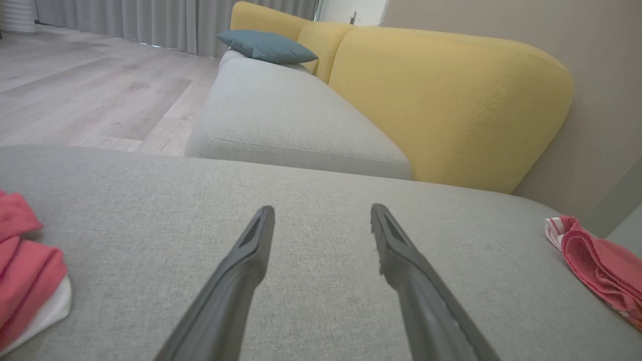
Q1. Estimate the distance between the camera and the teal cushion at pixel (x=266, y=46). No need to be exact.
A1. Close to 1398 millimetres.

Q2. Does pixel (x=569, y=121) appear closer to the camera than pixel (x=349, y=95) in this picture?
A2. yes

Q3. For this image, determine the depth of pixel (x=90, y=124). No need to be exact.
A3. 1016 millimetres or so.

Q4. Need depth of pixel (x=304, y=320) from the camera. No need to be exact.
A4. Depth: 170 millimetres.

